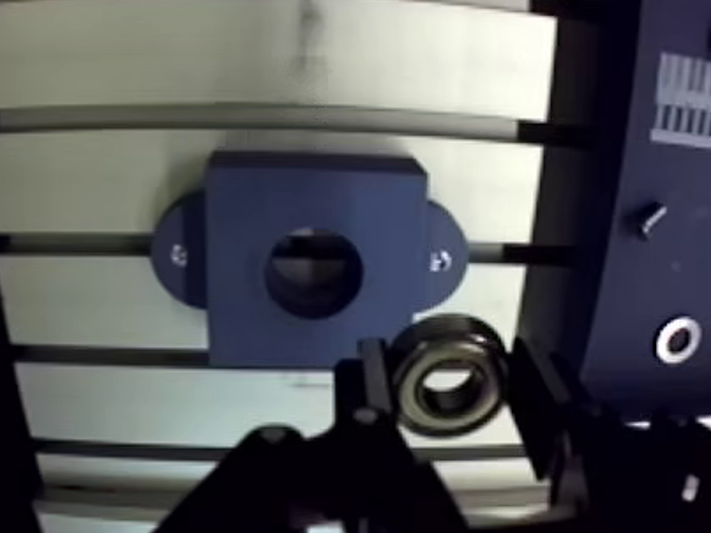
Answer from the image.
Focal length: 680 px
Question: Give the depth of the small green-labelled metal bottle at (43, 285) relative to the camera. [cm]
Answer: not found

Question: Point to a bearing, then give the depth in cm.
Answer: (449, 353), 17.1 centimeters

Question: Find the housing. Give the pixel, then the depth in cm.
Answer: (242, 226), 22.6 centimeters

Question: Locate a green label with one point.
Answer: no green label visible

Question: distance between pixel (595, 228) and pixel (113, 251), in cm?
Answer: 18.7 centimeters

Question: Estimate the camera's range to the bright washer. [cm]
Answer: 28.6 centimeters

